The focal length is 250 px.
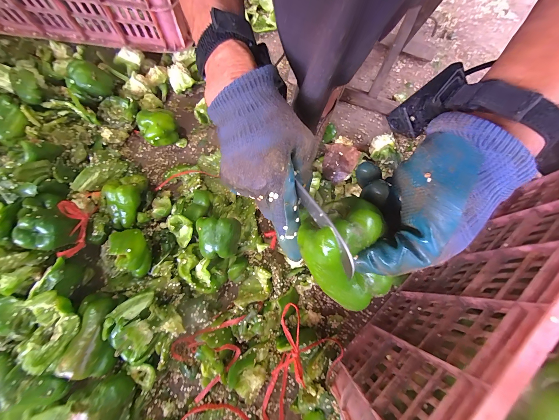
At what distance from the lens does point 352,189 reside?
1.605 feet

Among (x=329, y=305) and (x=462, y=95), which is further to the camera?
(x=329, y=305)

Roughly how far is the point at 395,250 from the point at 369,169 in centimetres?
7.5

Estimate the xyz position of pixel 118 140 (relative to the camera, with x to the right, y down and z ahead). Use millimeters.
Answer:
(-332, -142, 508)

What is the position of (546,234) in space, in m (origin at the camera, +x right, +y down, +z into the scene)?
(0.303, 0.028, 0.279)

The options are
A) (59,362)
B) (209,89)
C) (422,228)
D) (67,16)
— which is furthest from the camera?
(67,16)

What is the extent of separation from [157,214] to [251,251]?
0.192 m

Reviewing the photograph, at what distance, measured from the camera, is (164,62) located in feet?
1.826

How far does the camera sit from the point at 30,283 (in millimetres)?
390

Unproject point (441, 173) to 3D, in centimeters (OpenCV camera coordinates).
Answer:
(11.5, -2.6, 17.5)

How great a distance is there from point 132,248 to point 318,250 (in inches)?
14.01

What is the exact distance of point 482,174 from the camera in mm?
162

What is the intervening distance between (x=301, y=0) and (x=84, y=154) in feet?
1.775

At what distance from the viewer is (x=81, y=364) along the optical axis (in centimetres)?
36.2

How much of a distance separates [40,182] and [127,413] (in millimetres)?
420

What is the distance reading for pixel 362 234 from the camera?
178mm

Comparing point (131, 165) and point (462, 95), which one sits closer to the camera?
point (462, 95)

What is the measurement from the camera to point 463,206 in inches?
6.38

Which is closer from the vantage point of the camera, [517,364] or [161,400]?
[517,364]

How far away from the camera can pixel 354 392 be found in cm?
32.6

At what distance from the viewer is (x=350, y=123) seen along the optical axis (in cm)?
55.3

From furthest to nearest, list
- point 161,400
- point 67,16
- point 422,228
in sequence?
point 67,16
point 161,400
point 422,228

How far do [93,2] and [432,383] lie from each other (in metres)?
0.753
